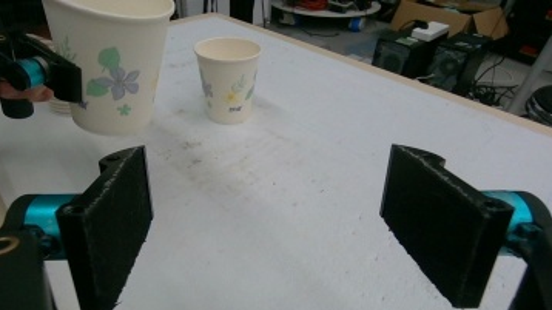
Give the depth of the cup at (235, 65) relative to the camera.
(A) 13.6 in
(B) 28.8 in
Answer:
(A)
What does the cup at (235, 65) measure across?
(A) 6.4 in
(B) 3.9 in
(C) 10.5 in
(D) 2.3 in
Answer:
(D)
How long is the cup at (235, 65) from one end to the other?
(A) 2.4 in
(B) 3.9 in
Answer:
(B)
